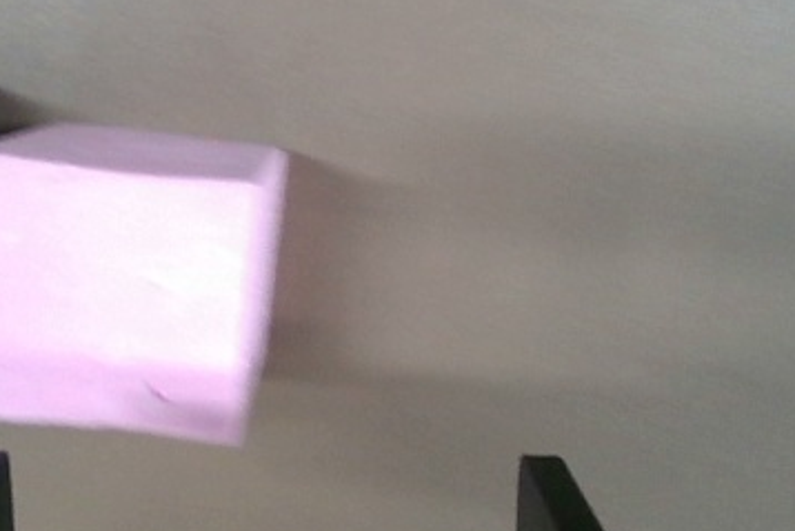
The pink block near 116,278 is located two inches from the end effector's fingertips.
